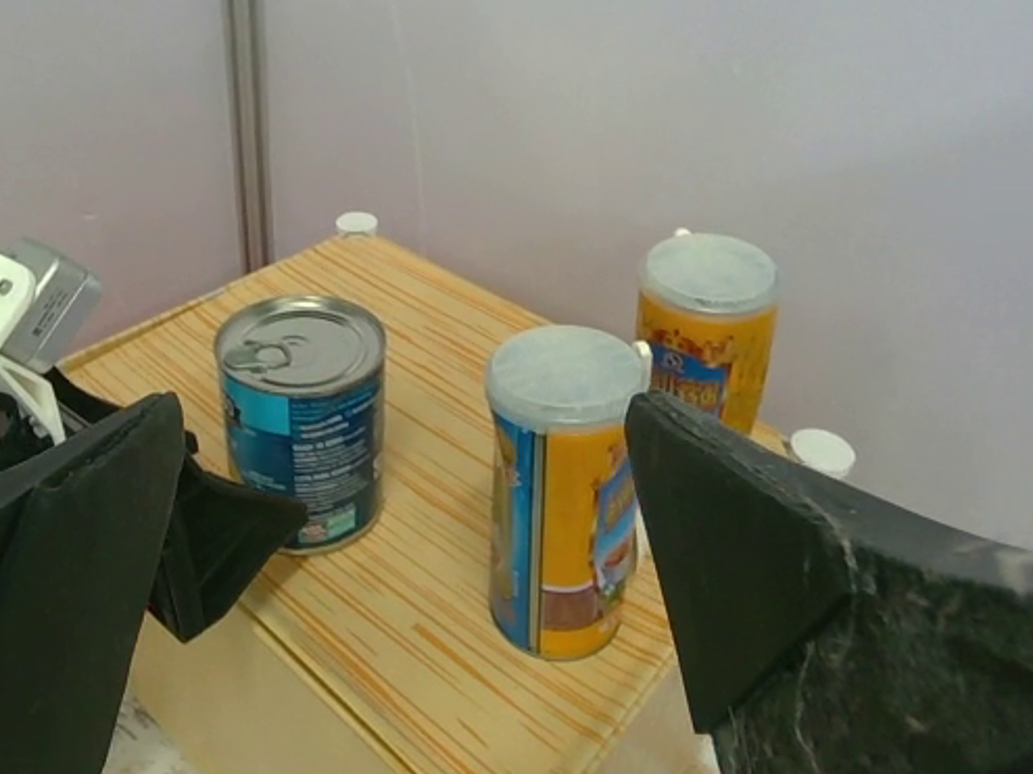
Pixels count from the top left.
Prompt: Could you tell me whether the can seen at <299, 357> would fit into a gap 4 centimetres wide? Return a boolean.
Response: false

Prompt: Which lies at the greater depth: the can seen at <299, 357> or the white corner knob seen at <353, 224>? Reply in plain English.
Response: The white corner knob is the more distant one.

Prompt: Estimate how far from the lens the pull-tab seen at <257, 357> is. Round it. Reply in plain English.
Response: Roughly 40 centimetres from the viewpoint.

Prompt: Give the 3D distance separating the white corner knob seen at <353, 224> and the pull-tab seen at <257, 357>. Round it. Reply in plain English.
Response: Around 32 centimetres, point to point.

